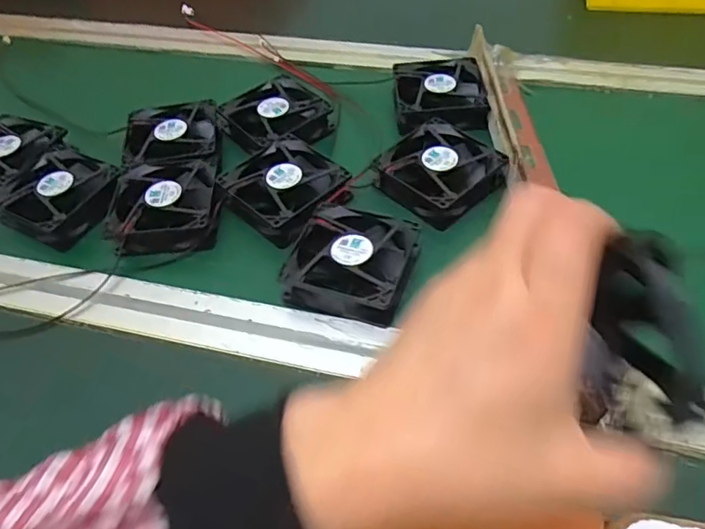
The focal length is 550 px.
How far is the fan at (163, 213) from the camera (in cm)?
45.0
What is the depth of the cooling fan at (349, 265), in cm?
39.1
